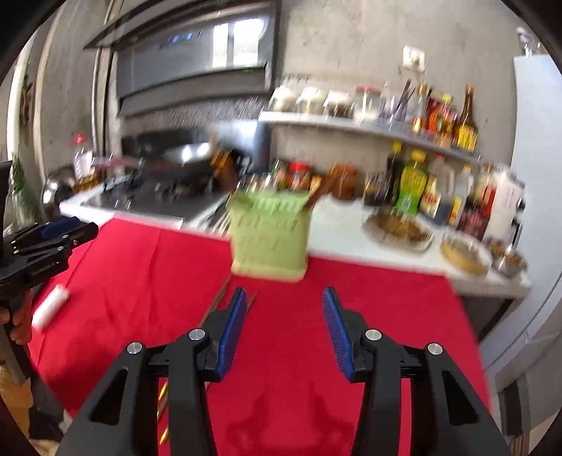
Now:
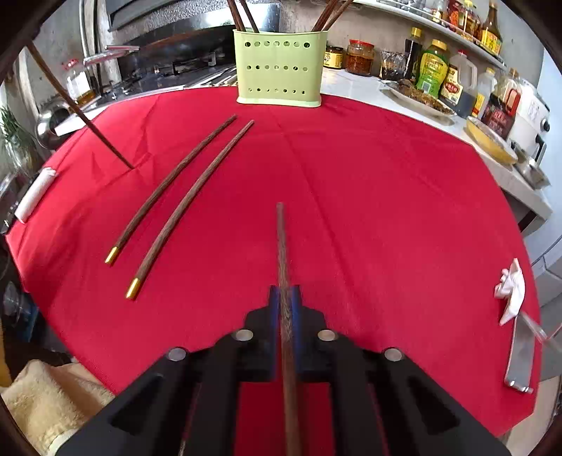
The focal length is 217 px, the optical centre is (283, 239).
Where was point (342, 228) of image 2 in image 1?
[313, 413]
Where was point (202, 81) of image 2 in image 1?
[200, 216]
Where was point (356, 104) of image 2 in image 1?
[339, 266]
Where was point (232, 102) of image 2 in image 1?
[228, 267]
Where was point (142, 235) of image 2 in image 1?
hidden
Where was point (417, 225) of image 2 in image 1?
hidden
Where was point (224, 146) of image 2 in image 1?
hidden
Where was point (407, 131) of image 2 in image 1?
[381, 291]
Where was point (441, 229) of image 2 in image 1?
hidden
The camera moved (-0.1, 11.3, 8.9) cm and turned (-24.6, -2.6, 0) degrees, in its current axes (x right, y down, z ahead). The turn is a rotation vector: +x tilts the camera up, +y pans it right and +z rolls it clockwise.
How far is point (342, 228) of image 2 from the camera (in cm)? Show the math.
In image 1: (313, 413)
Lens distortion: too large to triangulate
Depth by eye ≈ 16.3 cm
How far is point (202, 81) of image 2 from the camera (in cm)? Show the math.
In image 1: (200, 216)
Lens distortion: too large to triangulate
Depth by eye ≈ 42.8 cm
